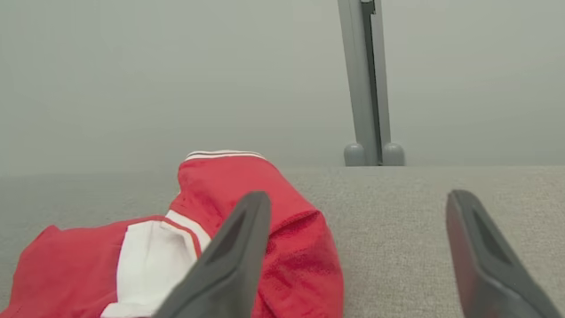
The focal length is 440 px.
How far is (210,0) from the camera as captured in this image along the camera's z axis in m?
0.760

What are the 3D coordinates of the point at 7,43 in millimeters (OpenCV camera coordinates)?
(-536, -228, 940)

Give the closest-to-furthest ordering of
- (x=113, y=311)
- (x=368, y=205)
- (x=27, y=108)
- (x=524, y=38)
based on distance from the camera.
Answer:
(x=113, y=311)
(x=368, y=205)
(x=524, y=38)
(x=27, y=108)

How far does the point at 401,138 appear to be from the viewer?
2.512 ft

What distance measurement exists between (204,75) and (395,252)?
60.3cm

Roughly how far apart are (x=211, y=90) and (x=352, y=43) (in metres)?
0.283

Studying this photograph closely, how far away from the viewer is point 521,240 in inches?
12.18

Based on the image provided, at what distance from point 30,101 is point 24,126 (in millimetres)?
75

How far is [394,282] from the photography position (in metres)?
0.296

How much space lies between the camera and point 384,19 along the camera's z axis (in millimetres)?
675

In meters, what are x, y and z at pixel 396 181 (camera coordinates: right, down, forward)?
(0.115, 0.023, 0.434)

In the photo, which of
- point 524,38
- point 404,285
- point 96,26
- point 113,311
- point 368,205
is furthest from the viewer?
point 96,26

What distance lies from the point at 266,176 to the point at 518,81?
1.696ft

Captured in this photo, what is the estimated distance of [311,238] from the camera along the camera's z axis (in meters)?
0.256

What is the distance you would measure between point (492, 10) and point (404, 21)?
132 mm

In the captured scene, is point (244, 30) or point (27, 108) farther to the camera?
point (27, 108)

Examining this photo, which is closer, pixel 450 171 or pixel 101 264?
pixel 101 264

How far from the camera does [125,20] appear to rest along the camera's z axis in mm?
832

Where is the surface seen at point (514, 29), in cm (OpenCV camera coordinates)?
(34.7, -19.5, 61.5)

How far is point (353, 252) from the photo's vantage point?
0.333m

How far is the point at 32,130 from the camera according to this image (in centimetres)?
104.3

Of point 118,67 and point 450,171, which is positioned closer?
point 450,171

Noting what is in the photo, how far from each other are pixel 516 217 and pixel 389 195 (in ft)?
0.377
